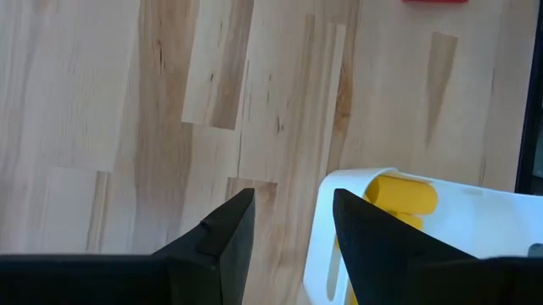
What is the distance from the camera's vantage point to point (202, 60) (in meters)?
0.23

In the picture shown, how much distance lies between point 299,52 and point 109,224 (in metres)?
0.21

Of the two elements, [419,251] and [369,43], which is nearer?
[419,251]

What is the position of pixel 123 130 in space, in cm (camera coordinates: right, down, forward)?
(-11.8, -2.0, 21.5)

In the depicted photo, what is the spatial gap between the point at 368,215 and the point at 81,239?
223 millimetres

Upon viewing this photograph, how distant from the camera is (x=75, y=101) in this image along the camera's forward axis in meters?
0.21

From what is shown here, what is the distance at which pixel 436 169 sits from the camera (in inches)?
11.09

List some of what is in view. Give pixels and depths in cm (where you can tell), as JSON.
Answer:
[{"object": "yellow block", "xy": [400, 193], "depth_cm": 23.5}, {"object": "white bin", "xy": [327, 212]}]

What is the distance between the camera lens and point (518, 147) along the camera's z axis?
305mm

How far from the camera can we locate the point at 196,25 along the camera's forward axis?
0.23 metres

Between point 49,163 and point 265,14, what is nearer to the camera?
point 49,163

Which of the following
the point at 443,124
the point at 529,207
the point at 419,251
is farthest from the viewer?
the point at 443,124

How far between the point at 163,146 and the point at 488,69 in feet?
1.11

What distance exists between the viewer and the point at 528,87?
30.6cm

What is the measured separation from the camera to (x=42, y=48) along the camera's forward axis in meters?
0.20

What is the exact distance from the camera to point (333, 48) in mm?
253

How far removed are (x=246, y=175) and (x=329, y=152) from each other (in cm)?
8.0

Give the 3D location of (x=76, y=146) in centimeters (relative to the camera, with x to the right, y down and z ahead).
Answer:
(-15.0, -0.7, 20.8)
